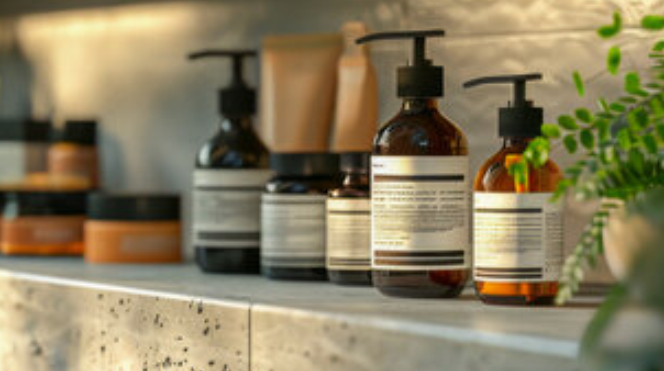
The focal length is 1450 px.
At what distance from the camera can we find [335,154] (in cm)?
131

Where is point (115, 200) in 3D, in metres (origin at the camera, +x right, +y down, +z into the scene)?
(-0.23, 0.02, 1.50)

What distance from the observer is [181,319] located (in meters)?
1.18

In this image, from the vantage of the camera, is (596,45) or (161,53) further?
(161,53)

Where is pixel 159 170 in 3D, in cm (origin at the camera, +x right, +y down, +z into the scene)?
(-21, -2, 175)

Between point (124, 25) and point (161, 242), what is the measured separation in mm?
405

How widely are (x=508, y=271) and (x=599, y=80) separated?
0.25 m

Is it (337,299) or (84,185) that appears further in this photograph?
(84,185)

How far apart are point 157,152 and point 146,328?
1.85 feet

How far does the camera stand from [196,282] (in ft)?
4.28

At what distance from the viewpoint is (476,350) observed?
0.93 meters

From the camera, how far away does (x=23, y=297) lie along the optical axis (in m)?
1.36

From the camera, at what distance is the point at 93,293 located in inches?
50.3

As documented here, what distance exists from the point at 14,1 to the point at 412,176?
105 cm

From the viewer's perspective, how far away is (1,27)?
2056 millimetres

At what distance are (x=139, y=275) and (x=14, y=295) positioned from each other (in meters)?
0.12

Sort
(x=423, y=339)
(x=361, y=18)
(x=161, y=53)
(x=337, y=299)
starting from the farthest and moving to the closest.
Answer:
1. (x=161, y=53)
2. (x=361, y=18)
3. (x=337, y=299)
4. (x=423, y=339)

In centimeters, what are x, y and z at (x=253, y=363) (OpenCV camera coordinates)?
(-6, 14, 111)

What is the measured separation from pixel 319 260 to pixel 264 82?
25 centimetres

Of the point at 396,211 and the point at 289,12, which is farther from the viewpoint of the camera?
the point at 289,12

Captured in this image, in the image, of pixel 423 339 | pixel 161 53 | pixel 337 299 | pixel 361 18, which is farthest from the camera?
pixel 161 53

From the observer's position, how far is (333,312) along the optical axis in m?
1.05

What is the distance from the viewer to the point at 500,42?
1357 mm
